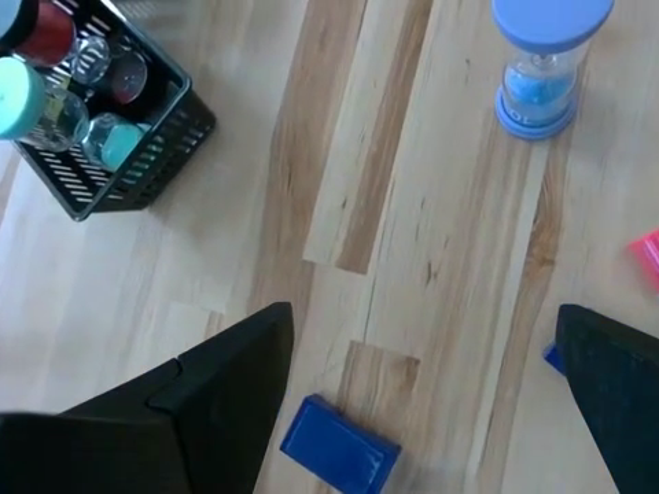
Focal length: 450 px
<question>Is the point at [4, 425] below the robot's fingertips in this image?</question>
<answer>Yes.</answer>
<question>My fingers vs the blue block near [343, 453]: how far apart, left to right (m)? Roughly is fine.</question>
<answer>Just about 0.03 meters to the left.</answer>
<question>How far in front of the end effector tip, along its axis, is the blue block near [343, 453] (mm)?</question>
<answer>That'd be 96 millimeters.</answer>
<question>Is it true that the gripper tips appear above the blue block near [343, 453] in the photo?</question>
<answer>Yes.</answer>
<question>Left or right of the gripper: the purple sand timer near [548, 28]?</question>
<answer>The answer is right.</answer>
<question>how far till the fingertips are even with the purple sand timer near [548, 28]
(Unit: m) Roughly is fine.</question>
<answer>0.08 meters or so.</answer>
